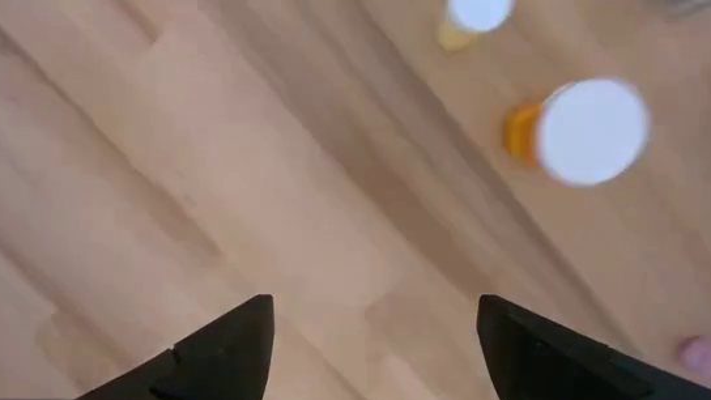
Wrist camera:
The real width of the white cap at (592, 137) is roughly 5 cm.
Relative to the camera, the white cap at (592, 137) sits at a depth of 18 cm.
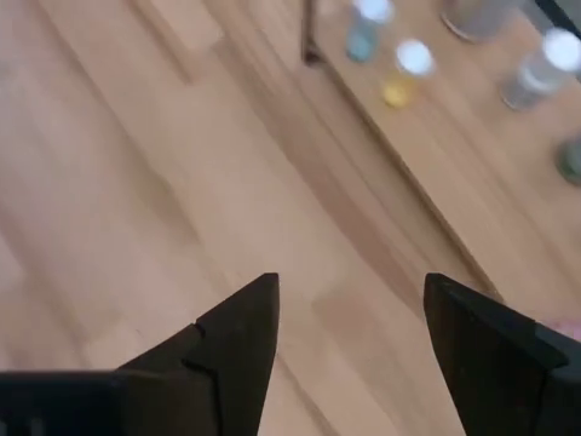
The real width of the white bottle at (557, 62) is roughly 4 cm.
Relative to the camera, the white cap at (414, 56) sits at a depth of 30 cm.
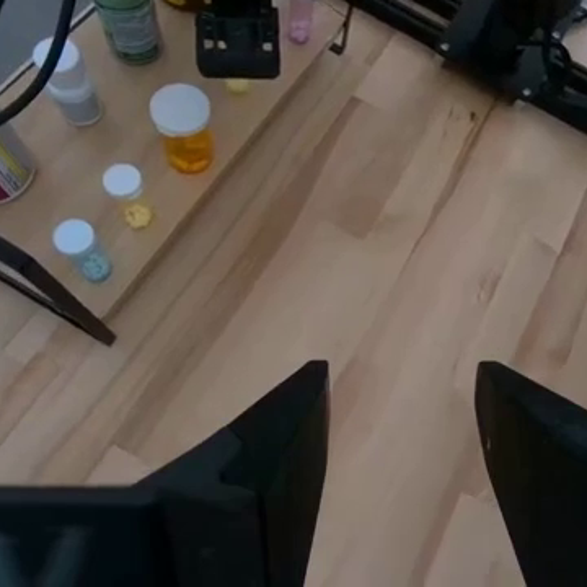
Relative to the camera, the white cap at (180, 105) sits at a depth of 41 cm.
